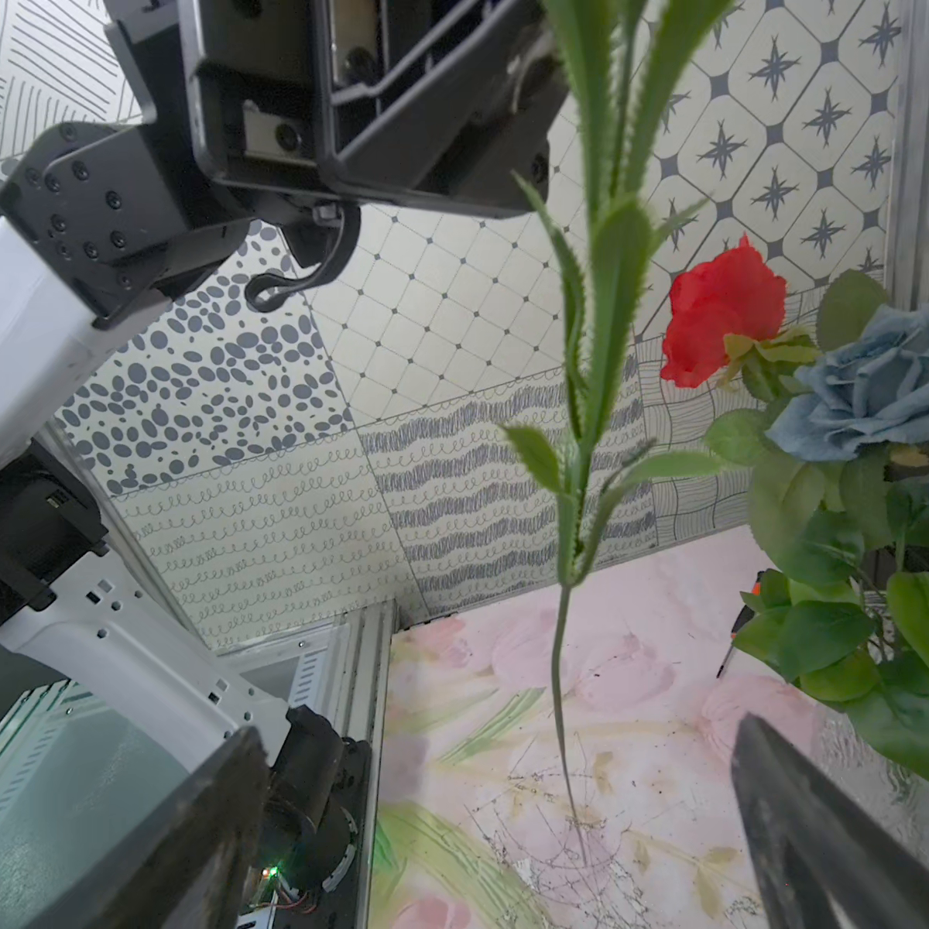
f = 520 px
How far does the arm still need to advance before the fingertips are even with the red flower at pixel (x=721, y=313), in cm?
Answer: Roughly 24.4 cm ahead of the tips.
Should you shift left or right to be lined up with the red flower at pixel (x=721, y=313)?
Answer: That's right.
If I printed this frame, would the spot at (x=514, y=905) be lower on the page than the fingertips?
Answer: Yes.
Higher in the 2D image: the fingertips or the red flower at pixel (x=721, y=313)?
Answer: The red flower at pixel (x=721, y=313) is higher in the 2D image.
